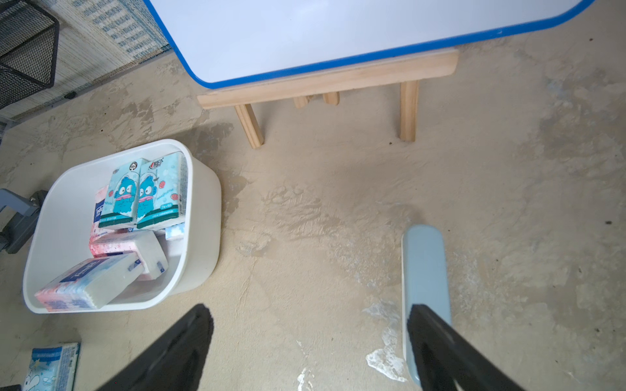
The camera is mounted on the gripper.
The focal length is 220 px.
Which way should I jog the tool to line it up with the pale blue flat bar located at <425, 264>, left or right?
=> right
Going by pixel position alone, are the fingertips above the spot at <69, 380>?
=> yes
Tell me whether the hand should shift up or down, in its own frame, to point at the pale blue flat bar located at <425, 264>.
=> down
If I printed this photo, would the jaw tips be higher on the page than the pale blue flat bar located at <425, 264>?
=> no
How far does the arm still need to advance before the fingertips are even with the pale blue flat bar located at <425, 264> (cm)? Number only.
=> 6.5
